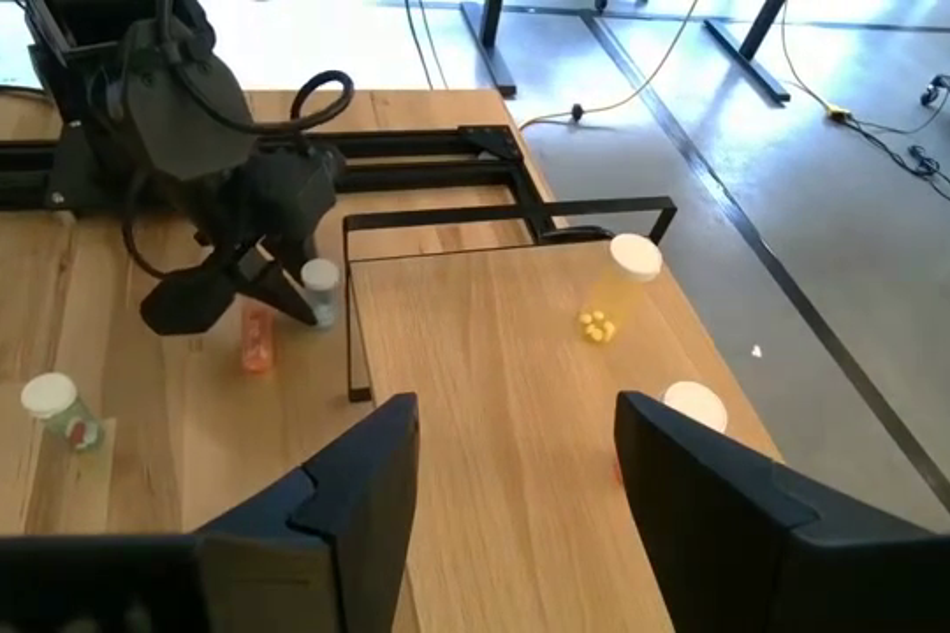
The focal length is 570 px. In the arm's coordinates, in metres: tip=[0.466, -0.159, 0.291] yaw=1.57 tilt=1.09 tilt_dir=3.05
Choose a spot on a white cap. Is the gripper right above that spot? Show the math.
White cap: at (634, 252)
Spot straight below the gripper: (438, 614)
Offset right in the image: about 0.082 m
Offset up in the image: about 0.147 m
Image right, in the arm's axes = (cos(yaw), sin(yaw)) = (cos(1.57), sin(1.57)) = (0.001, 1.000)
Image up, in the arm's axes = (-sin(yaw), cos(yaw)) = (-1.000, 0.001)
Move = offset right * image right + offset up * image up = 0.082 * (0.001, 1.000) + 0.147 * (-1.000, 0.001) = (-0.147, 0.082) m
Goal = tip + move = (0.466, -0.159) + (-0.147, 0.082) = (0.319, -0.077) m
Distance to move = sqrt((-0.147)^2 + 0.082^2) = 0.168 m
Lined up (within 0.02 m)? 0.168 >= 0.02, so no
